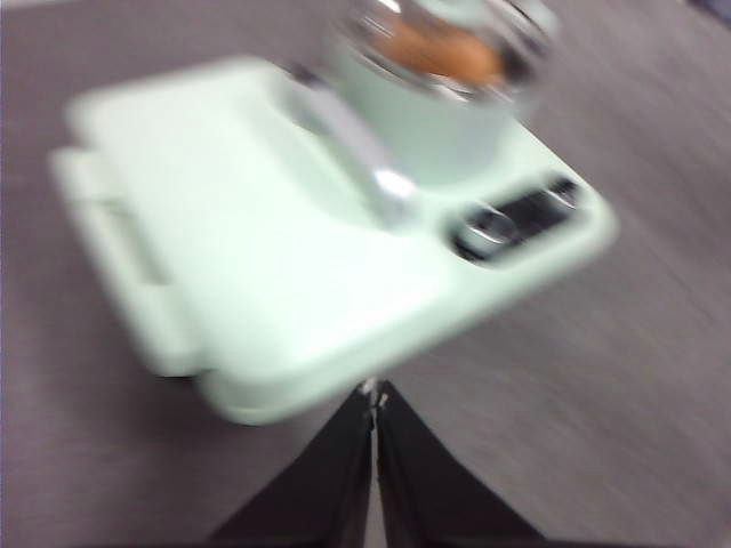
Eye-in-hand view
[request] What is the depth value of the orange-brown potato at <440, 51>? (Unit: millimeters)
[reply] 380 millimeters.
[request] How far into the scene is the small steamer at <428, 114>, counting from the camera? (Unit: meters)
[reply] 0.363 meters.
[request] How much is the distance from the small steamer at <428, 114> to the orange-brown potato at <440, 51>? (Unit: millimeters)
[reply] 54 millimeters.
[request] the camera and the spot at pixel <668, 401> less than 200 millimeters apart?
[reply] No.
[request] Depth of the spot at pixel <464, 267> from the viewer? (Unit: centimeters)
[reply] 37.6 centimeters.
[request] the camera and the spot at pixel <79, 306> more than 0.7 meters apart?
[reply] No.
